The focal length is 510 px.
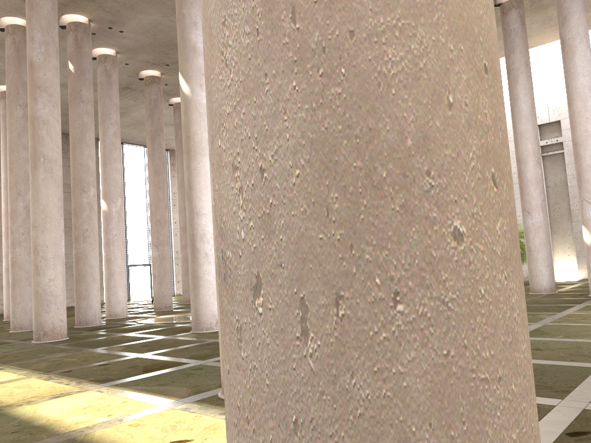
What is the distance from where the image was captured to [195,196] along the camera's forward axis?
1308 centimetres

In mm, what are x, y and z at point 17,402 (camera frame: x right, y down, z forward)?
(-3545, 2303, 6515)

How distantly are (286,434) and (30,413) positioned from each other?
600 centimetres

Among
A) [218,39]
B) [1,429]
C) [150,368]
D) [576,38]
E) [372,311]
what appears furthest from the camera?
[576,38]

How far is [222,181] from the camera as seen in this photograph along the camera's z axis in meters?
1.24

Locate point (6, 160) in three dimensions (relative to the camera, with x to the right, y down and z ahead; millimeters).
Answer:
(-12917, -2723, 22888)

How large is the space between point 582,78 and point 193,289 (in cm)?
1294

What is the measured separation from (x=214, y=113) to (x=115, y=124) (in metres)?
20.3

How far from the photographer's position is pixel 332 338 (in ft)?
3.35

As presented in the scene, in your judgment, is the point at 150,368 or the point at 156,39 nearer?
the point at 150,368

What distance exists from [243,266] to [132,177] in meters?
35.0

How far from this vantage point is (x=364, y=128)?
1041mm

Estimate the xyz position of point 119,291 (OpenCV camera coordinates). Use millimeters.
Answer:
(-6653, 2654, 19374)

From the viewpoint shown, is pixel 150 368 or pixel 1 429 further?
pixel 150 368

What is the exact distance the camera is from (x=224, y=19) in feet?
4.01

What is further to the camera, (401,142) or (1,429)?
(1,429)

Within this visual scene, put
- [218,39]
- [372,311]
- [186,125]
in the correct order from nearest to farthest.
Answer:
[372,311]
[218,39]
[186,125]

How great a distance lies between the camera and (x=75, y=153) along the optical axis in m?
17.0

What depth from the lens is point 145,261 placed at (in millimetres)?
34446

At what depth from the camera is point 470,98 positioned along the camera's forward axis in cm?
111

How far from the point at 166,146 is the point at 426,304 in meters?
36.5

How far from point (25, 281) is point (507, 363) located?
1815 centimetres

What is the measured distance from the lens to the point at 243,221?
1155mm
